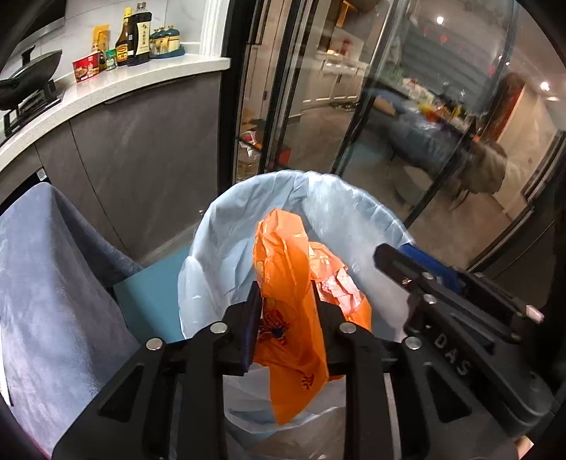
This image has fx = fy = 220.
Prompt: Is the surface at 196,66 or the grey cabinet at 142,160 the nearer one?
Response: the surface at 196,66

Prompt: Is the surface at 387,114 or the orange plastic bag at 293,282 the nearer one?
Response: the orange plastic bag at 293,282

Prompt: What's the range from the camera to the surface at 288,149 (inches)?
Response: 27.6 inches

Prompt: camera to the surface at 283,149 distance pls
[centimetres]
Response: 72.0 centimetres

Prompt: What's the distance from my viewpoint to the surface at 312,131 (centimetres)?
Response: 59.3 centimetres

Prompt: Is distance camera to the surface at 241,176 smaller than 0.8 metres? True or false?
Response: false

